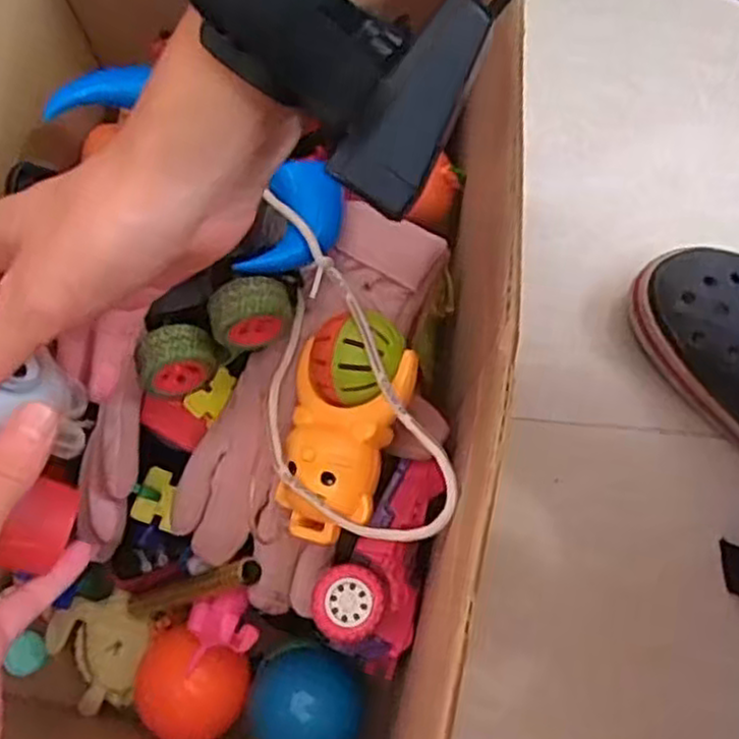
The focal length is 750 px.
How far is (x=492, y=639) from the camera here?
492 millimetres

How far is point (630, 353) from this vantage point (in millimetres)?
519

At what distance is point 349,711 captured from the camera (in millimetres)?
401

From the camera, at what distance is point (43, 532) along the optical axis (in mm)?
311

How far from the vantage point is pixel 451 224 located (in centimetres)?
46.2

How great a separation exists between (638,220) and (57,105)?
0.402 metres

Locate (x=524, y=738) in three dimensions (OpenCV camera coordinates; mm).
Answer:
(97, 231, 468)

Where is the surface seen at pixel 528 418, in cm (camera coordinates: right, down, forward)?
(10.9, 3.4, 51.3)

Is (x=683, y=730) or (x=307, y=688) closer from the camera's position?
(x=307, y=688)

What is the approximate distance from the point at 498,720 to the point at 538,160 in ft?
1.310

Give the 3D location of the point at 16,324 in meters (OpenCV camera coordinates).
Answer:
(-0.118, -0.015, 0.249)

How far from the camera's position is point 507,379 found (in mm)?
270

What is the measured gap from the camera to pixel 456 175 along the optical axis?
0.441m

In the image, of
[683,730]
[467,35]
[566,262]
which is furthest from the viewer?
[566,262]

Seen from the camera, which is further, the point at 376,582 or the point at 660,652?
the point at 660,652

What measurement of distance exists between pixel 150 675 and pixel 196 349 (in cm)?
19.9

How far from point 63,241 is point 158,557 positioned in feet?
0.871

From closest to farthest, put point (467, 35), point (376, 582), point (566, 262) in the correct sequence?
point (467, 35), point (376, 582), point (566, 262)

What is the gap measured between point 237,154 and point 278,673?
301mm

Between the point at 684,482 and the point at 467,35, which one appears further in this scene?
the point at 684,482

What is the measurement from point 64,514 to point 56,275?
12.3 cm

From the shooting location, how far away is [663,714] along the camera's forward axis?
0.470m

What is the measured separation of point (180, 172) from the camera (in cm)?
23.6
